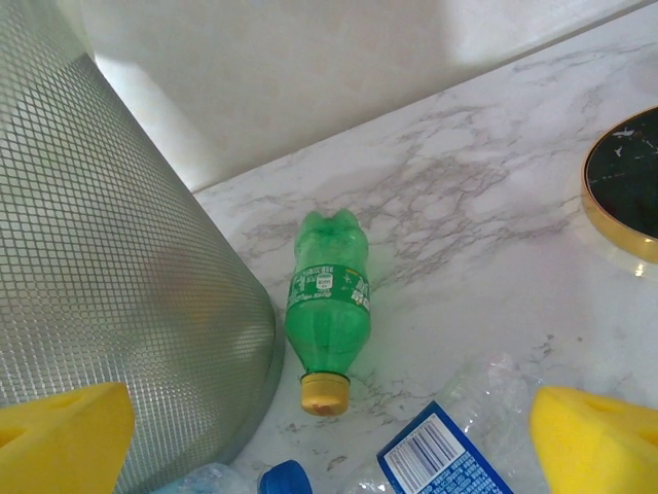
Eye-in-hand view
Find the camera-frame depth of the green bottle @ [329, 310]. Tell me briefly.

Close to 10.6 in.

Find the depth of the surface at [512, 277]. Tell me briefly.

Close to 11.5 in.

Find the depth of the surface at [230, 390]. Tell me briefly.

Close to 10.9 in.

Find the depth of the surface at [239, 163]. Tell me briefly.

Close to 22.2 in.

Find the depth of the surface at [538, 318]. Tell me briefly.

Close to 10.4 in.

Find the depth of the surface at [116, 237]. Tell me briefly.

Close to 8.0 in.

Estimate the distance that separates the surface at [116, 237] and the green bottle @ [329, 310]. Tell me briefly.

Roughly 5.3 in in a straight line.

